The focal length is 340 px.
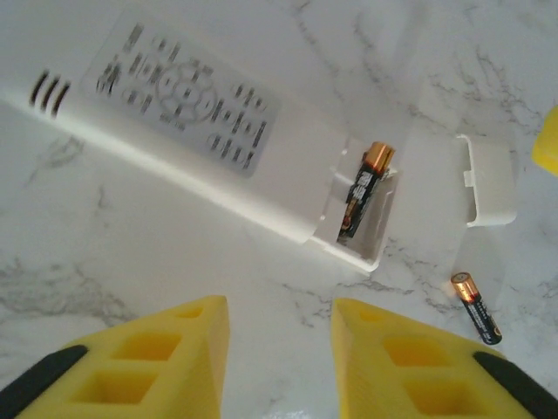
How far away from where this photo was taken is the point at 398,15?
195mm

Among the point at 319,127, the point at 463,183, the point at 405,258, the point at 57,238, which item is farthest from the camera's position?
the point at 463,183

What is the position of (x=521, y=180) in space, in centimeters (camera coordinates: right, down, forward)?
(16.7, -1.9, 23.1)

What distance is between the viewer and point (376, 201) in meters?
0.159

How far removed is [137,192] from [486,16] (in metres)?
0.259

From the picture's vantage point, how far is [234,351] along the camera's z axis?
0.431ft

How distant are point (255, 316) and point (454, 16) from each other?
22.4 cm

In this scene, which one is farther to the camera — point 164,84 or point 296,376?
point 296,376

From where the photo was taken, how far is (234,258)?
0.136 meters

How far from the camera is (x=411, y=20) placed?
0.655 feet

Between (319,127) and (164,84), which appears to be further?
(319,127)

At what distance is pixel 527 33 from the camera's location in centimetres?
25.6

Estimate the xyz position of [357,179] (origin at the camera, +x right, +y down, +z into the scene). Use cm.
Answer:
(3.4, -1.2, 14.9)

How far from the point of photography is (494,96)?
0.228 meters

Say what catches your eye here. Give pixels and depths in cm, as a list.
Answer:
- remote control (193, 114): 11.7 cm
- marble table (114, 271): 11.6 cm
- loose battery (477, 307): 18.3 cm

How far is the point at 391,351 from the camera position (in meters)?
0.068

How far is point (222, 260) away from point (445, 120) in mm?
157

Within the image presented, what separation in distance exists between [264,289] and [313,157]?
5.7 centimetres
